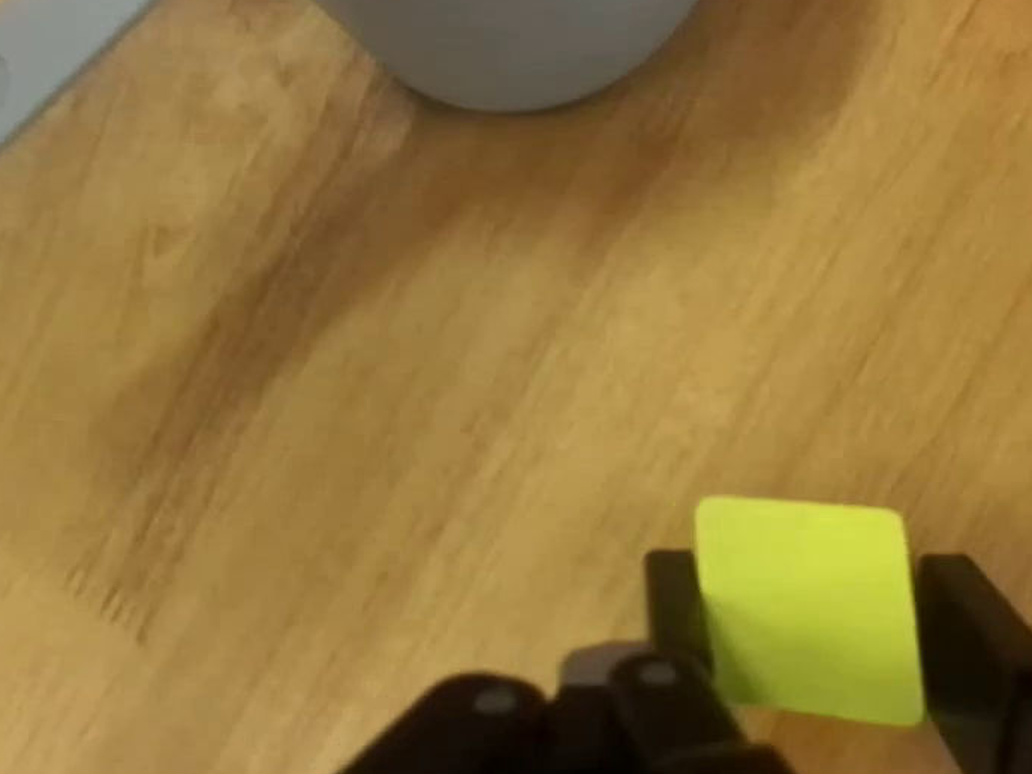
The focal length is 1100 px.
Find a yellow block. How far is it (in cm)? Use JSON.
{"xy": [800, 563], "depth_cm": 15.4}
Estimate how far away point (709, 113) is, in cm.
19.9
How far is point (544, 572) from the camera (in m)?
0.192
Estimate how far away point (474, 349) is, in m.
0.202
